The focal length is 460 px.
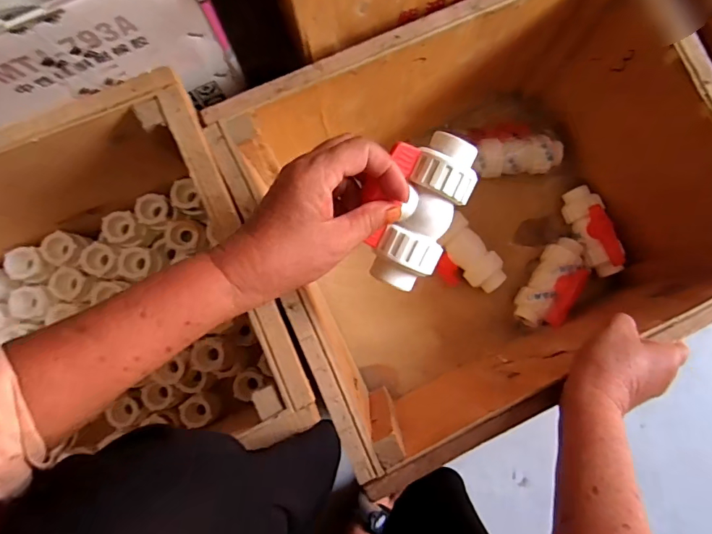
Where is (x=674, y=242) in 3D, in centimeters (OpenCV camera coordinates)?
(38.5, -3.0, 52.8)

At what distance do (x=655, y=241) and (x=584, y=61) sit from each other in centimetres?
24.0

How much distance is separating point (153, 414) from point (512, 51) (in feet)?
2.006

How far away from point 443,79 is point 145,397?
19.83 inches

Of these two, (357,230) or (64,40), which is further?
(64,40)

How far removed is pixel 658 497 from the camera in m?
0.672

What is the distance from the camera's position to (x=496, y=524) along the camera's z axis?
585mm

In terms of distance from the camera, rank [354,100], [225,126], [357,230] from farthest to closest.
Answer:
[354,100], [225,126], [357,230]

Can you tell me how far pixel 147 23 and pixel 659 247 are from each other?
23.31 inches

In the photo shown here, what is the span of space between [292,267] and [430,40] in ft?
0.889

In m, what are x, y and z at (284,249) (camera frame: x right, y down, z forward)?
(-0.039, -0.010, 0.263)

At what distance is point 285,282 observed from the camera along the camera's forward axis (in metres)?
0.272

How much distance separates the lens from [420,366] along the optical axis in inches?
24.20

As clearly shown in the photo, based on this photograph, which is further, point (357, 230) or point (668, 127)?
point (668, 127)

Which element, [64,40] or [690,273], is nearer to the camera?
[64,40]

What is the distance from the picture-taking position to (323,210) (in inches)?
10.81

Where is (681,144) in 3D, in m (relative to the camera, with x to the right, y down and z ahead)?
(0.340, -0.128, 0.454)

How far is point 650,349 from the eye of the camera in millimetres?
341

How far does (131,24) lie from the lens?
13.40 inches

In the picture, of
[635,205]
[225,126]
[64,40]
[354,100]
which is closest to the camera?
[64,40]

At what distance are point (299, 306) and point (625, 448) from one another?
0.252 metres

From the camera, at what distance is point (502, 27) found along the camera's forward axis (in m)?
0.449

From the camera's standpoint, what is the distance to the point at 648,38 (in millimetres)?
422
